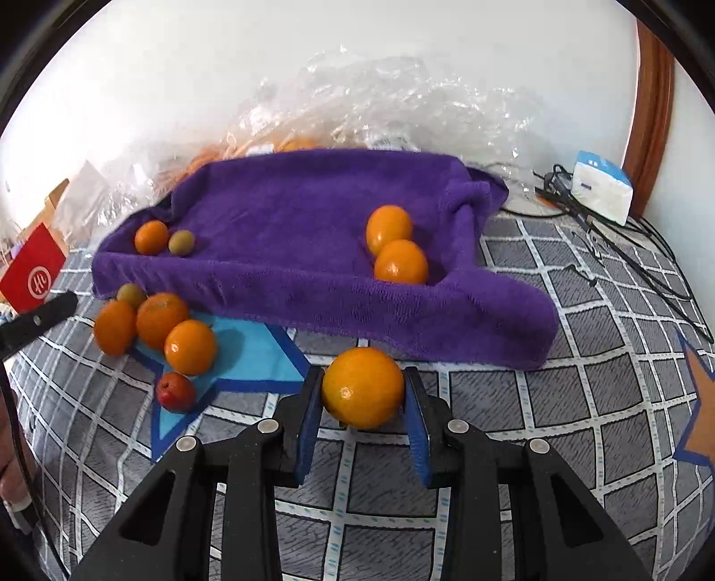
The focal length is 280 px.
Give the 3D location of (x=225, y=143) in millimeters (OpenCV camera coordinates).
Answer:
(-220, -256, 347)

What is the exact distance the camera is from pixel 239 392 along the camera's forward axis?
0.133 metres

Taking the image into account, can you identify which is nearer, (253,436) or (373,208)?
(253,436)

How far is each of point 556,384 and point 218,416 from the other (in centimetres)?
18.3

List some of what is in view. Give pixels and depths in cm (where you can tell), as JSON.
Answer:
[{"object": "orange", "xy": [363, 388], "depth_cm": 10.0}, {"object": "purple towel", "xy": [313, 233], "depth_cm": 21.5}, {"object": "red card", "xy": [34, 275]}, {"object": "small green fruit", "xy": [181, 242], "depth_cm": 20.2}, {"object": "small red fruit", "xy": [175, 392], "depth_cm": 11.5}]

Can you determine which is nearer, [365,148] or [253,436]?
[253,436]

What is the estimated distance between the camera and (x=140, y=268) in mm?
167

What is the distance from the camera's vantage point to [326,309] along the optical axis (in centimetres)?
14.0

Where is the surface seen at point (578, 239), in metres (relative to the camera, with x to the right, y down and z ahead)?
(0.208, -0.062, 0.200)

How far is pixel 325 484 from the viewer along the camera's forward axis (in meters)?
0.100

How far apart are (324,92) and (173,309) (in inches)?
13.98

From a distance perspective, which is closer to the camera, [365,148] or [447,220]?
[447,220]

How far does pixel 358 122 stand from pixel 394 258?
10.74 inches

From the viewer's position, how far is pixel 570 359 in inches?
4.90

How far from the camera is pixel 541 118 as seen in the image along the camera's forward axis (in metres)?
0.296

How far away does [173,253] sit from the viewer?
0.665 ft

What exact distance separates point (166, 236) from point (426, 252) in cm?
25.0

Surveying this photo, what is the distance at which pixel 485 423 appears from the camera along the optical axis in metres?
0.112
